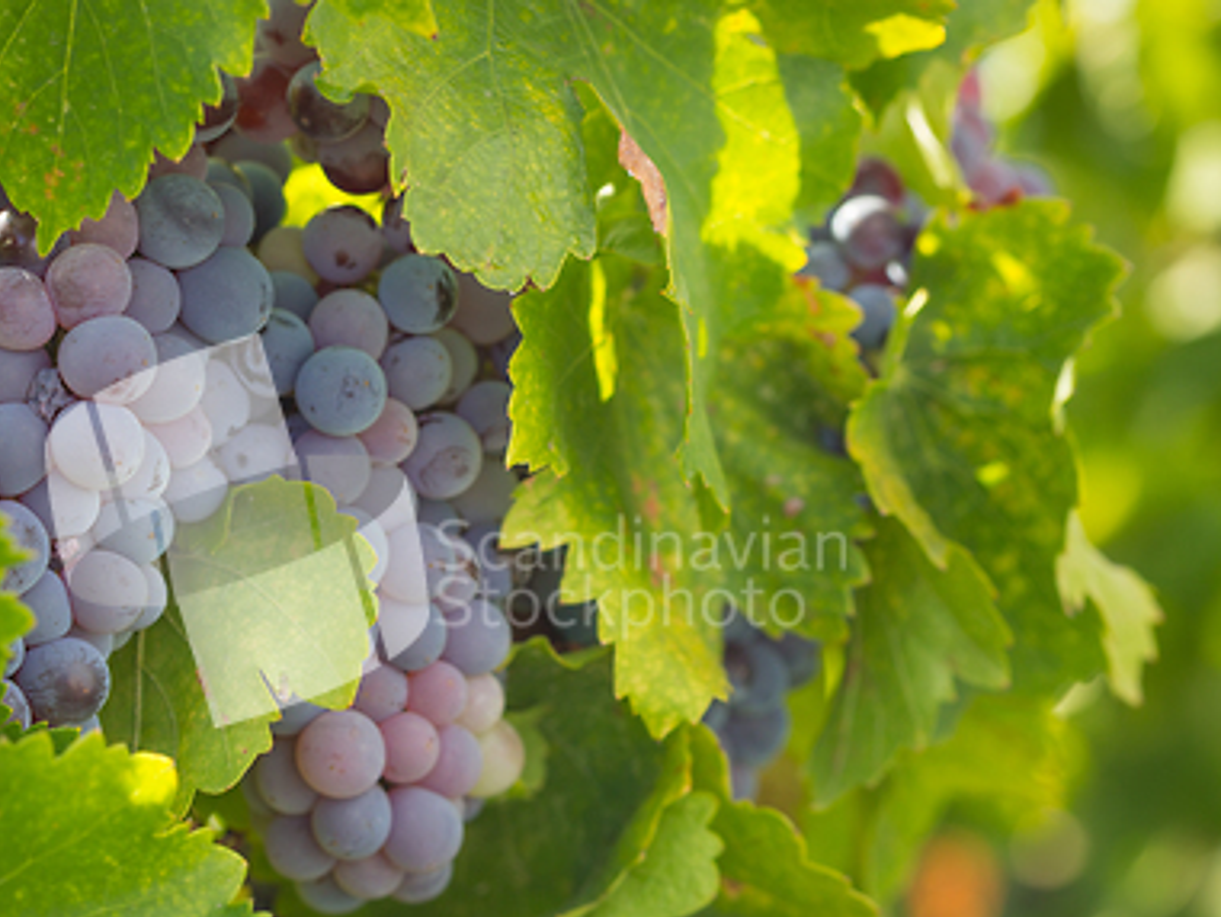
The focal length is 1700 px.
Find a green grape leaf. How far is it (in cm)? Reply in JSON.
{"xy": [991, 418], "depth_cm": 37.1}
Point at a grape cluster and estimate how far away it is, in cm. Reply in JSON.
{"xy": [427, 543], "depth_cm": 30.8}
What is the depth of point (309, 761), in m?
0.31
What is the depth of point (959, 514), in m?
0.37
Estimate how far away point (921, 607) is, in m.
0.36
